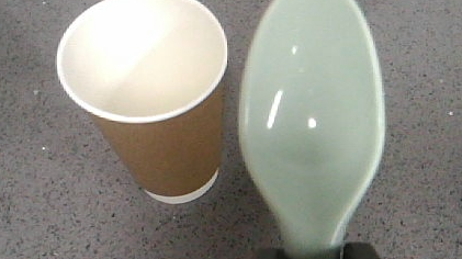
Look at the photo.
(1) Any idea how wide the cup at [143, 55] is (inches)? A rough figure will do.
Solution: 3
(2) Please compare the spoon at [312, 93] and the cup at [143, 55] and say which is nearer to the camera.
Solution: spoon
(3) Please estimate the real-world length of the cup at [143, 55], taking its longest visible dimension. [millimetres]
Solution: 116
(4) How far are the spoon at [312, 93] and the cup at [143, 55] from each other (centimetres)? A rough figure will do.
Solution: 23
